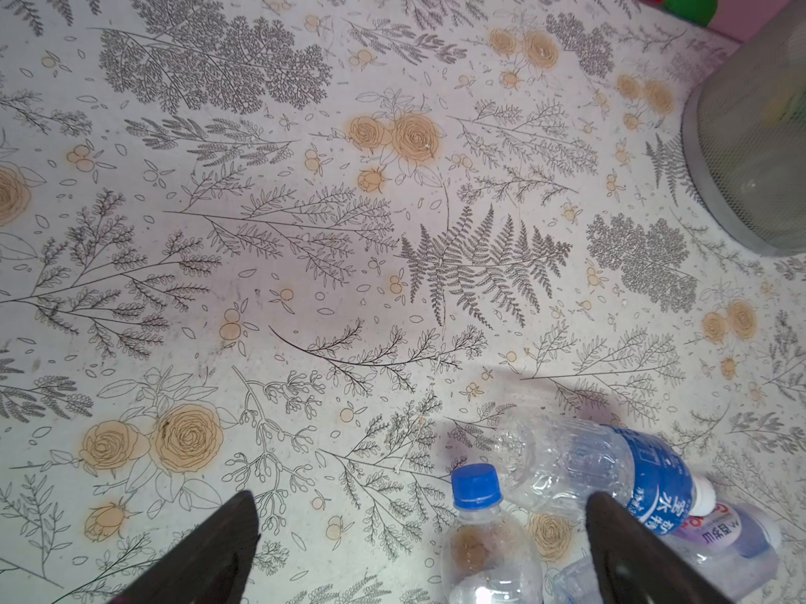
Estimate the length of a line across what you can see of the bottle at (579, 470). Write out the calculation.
Physical span ≈ 15.9 cm
Opposite edges: (492, 456), (714, 493)
Span in pixels = √((714 − 492)² + (493 − 456)²) = 225 px
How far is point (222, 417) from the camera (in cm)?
21.6
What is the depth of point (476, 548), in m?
0.233
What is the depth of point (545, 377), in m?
0.275
